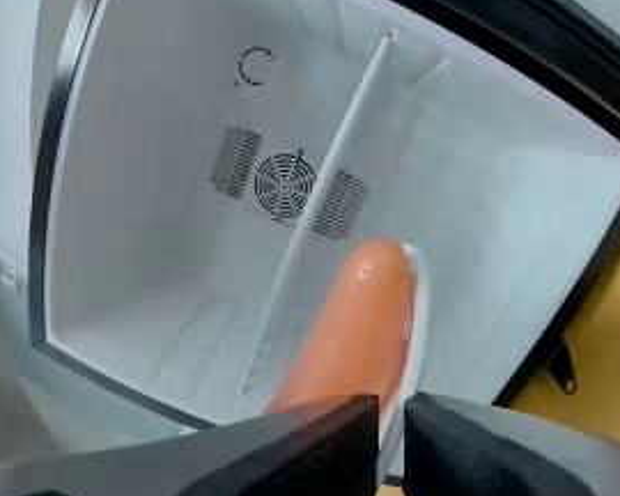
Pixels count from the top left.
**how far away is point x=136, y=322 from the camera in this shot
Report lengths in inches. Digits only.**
15.3

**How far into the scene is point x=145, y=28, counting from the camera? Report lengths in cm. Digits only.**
25.1

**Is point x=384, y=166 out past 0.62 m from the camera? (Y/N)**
N.

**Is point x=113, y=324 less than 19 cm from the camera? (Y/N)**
N.

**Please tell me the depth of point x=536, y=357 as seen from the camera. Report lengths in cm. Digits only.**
25.7

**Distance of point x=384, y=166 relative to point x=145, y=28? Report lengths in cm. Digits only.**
29.8

